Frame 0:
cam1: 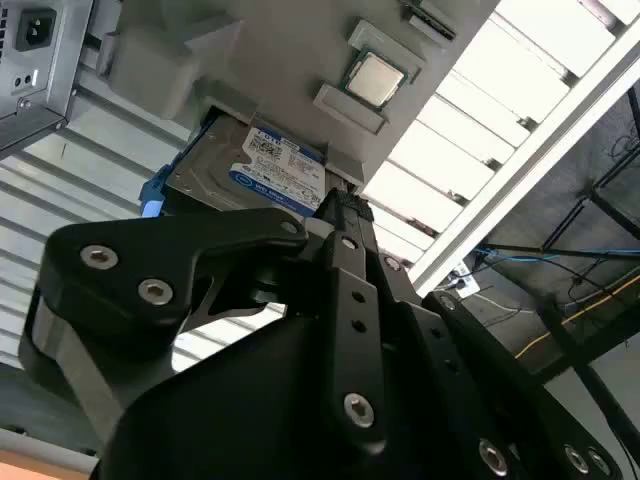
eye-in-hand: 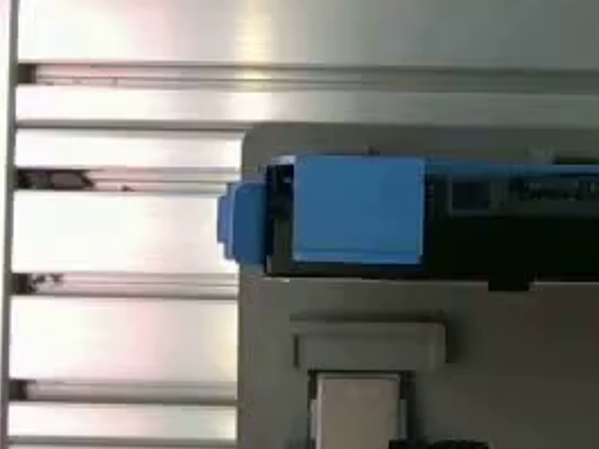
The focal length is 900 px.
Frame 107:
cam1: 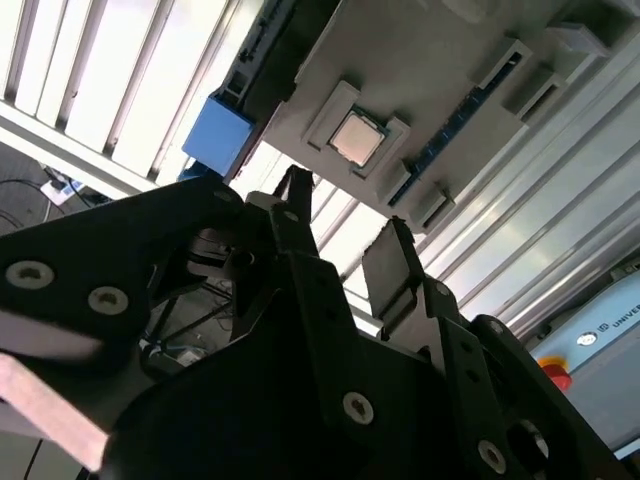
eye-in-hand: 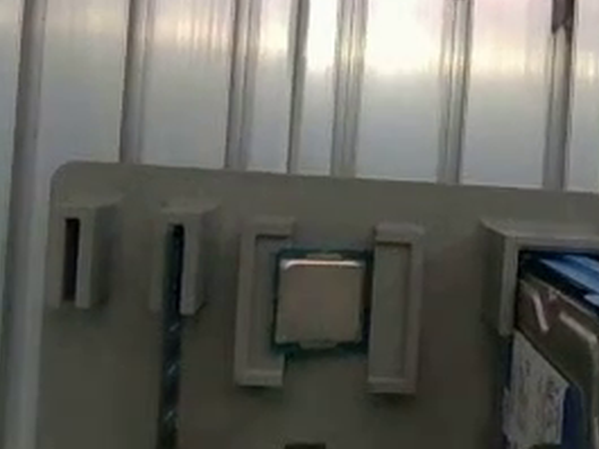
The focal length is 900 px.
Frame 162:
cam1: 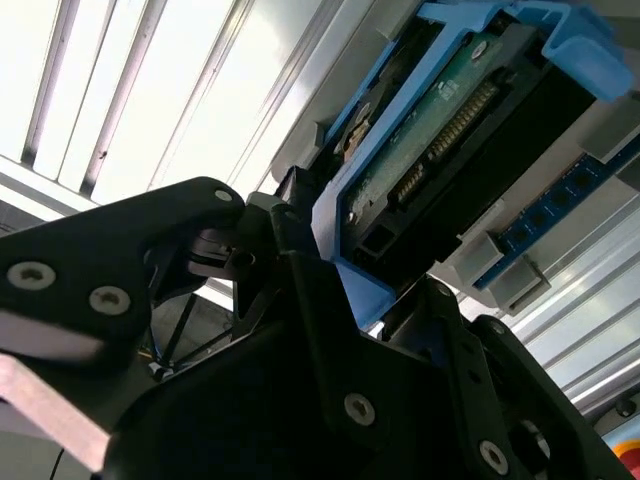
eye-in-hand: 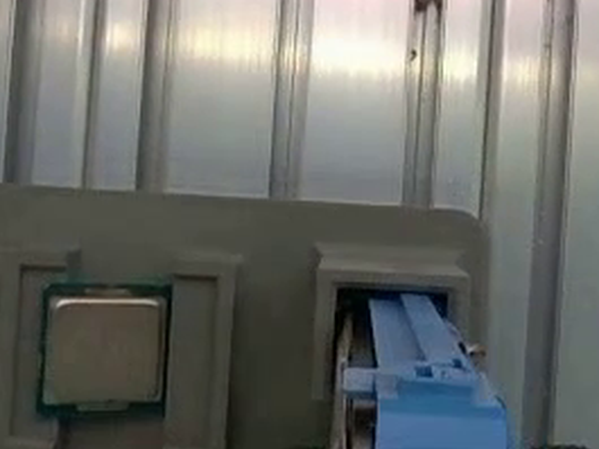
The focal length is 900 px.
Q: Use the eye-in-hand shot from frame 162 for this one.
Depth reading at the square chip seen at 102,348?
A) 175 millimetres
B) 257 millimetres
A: B
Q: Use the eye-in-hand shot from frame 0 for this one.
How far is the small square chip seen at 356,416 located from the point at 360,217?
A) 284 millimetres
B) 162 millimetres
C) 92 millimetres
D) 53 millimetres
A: B
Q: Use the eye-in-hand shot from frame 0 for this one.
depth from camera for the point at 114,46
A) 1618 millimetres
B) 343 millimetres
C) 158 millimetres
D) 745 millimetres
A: B
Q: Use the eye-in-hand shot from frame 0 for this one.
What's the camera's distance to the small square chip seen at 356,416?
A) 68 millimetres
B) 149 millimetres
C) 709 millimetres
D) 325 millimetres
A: D
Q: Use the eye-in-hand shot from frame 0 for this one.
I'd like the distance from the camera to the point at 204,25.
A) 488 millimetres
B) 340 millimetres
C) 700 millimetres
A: B
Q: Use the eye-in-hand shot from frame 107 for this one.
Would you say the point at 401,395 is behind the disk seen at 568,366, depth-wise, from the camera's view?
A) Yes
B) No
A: A
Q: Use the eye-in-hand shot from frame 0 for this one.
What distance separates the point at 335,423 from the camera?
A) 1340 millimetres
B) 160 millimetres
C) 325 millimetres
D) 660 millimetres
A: C
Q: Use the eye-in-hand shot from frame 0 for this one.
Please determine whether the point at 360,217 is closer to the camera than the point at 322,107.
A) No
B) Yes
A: B
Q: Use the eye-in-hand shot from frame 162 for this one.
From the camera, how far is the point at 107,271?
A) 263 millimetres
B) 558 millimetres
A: A
